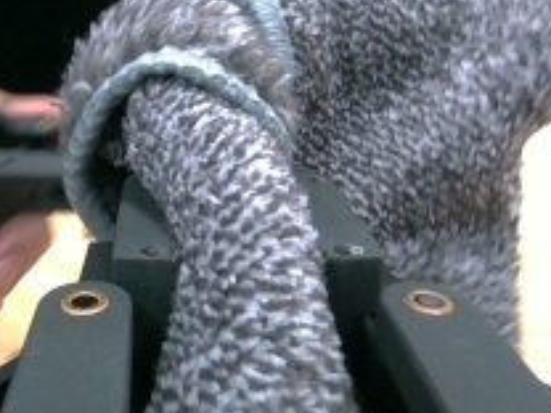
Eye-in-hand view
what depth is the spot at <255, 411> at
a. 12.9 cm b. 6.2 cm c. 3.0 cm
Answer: b. 6.2 cm
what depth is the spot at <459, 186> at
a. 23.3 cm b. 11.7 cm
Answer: b. 11.7 cm
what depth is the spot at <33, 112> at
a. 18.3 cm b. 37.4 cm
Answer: a. 18.3 cm
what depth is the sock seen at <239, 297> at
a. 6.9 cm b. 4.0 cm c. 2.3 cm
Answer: a. 6.9 cm
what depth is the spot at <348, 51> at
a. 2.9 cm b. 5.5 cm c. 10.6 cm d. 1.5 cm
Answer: c. 10.6 cm
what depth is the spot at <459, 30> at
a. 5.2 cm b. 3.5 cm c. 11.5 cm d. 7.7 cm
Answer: c. 11.5 cm
